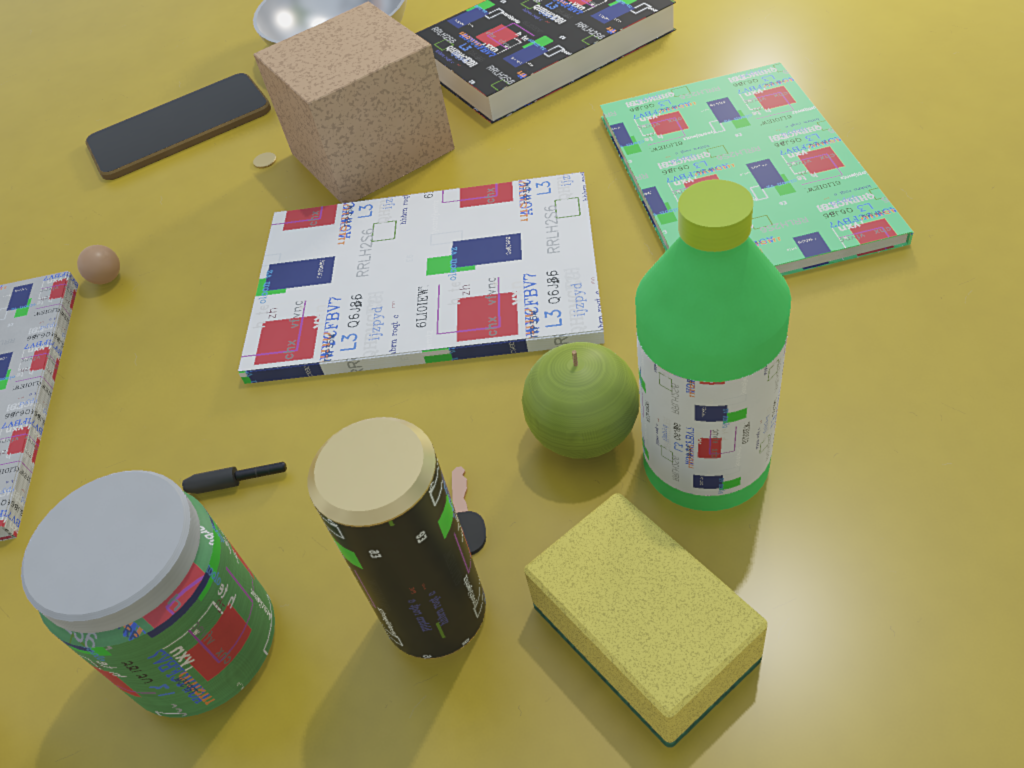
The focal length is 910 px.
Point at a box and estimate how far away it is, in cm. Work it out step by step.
Location: (358, 100)
Edge pixels: (326, 21), (397, 178)
Apparent span = √((397 - 326)² + (178 - 21)²) = 172 px
Physical span ≈ 12.9 cm
Depth = focal length × physical span / apparent span = 910 × 12.9 / 172 = 68.2 cm
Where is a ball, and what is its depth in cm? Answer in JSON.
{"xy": [98, 264], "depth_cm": 65.6}
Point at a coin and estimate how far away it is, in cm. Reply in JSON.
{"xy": [264, 160], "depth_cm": 74.9}
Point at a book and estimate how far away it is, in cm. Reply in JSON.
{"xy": [762, 155], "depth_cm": 64.7}
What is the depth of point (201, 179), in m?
0.748
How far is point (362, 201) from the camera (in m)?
0.679
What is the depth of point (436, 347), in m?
0.570
